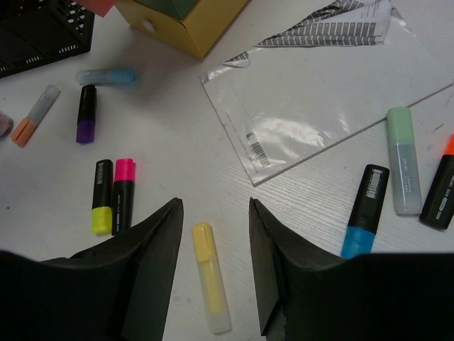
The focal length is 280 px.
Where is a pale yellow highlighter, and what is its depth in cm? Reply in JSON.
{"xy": [213, 293], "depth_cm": 30.2}
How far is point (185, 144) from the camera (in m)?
0.385
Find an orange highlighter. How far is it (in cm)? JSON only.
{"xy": [24, 131], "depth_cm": 46.6}
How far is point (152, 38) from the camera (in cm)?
47.0
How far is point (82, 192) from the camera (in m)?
0.408
